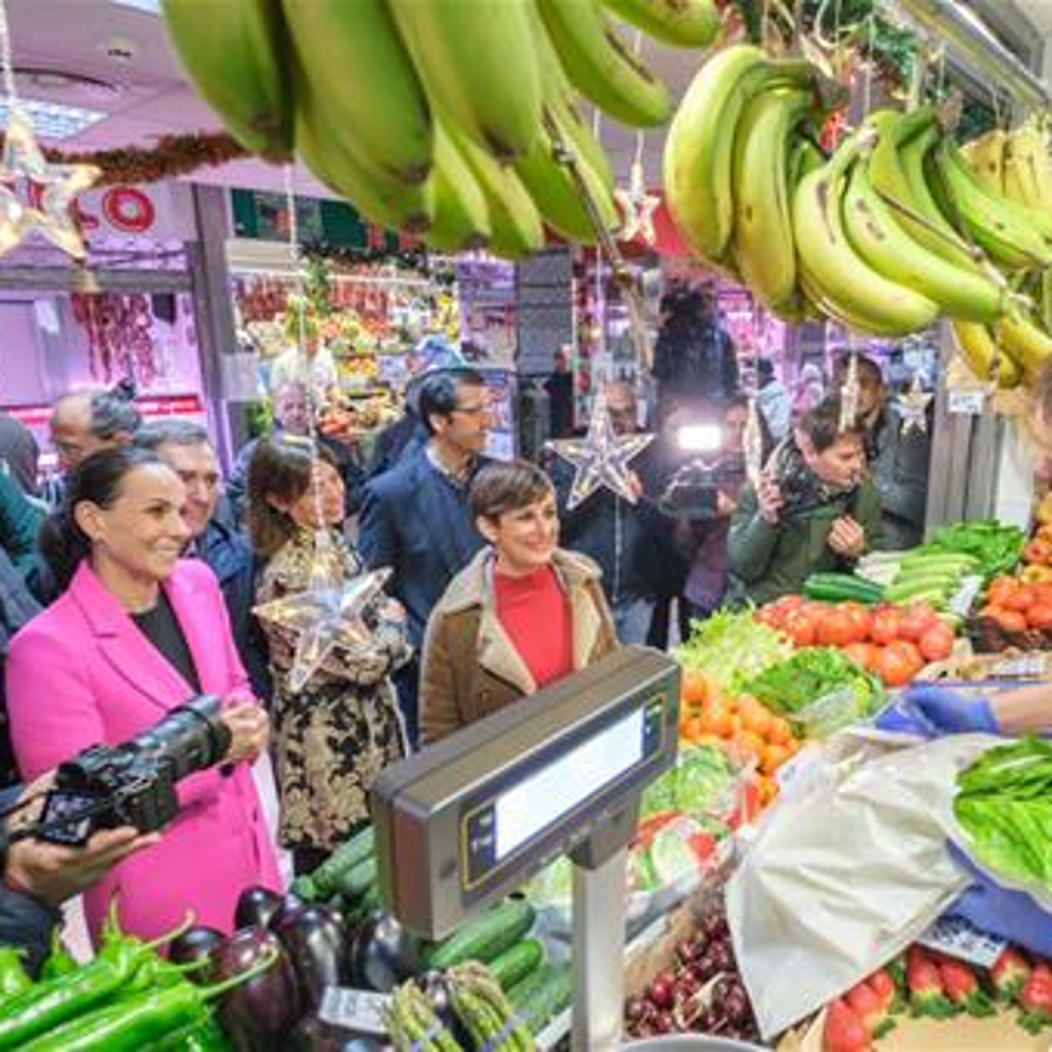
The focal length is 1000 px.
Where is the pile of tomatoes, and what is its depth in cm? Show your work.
Location: (867, 632)
Edges: (759, 614), (951, 648)
Size in the image = sqrt((951 - 759)^2 + (648 - 614)^2) = 195 px
Actual size ≈ 36.5 cm
Distance = focal length * actual size / size in the image = 1000 * 36.5 / 195 = 187.2 cm
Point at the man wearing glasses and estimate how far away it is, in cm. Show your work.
Location: (428, 508)
Edges: (413, 744), (456, 369)
Size in the image = sqrt((456 - 413)^2 + (744 - 369)^2) = 377 px
Actual size ≈ 88.7 cm
Distance = focal length * actual size / size in the image = 1000 * 88.7 / 377 = 235.3 cm
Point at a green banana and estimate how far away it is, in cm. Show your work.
Location: (765, 196)
Edges: (765, 304), (768, 91)
Size in the image = sqrt((768 - 765)^2 + (304 - 91)^2) = 213 px
Actual size ≈ 20.6 cm
Distance = focal length * actual size / size in the image = 1000 * 20.6 / 213 = 96.7 cm
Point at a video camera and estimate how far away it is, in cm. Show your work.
Location: (134, 778)
Edges: (38, 836), (221, 722)
Size in the image = sqrt((221 - 38)^2 + (836 - 722)^2) = 216 px
Actual size ≈ 24.6 cm
Distance = focal length * actual size / size in the image = 1000 * 24.6 / 216 = 113.9 cm
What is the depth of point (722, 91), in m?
0.944
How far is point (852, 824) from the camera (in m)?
1.028
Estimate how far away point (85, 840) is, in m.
1.138
